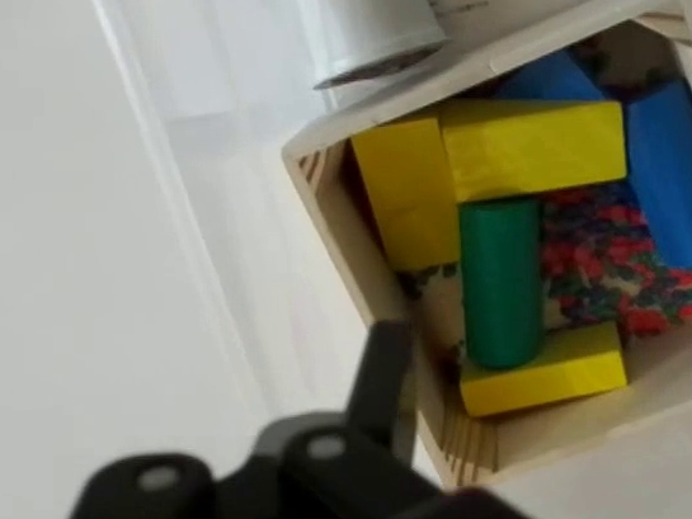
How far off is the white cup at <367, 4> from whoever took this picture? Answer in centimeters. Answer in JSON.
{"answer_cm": 29.6}

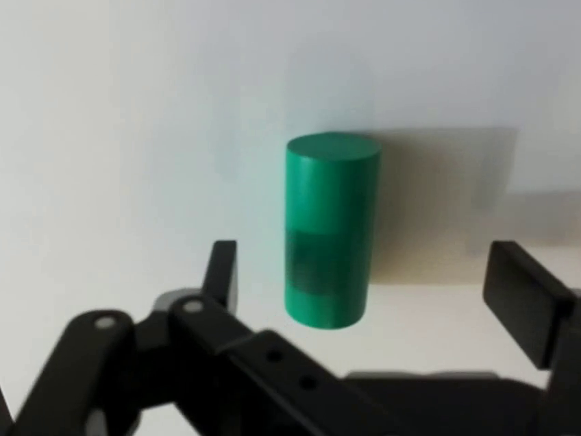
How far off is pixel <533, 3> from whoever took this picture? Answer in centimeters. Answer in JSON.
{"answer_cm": 14.7}

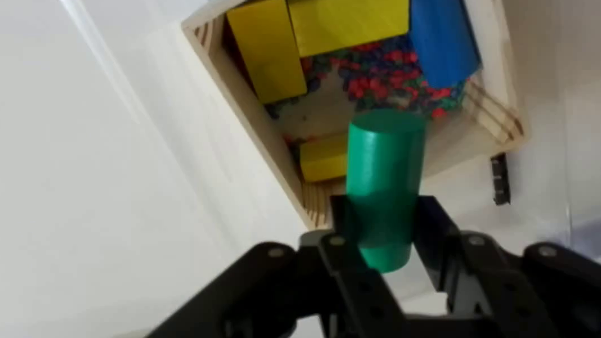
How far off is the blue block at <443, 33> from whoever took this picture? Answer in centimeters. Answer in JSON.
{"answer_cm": 21.9}

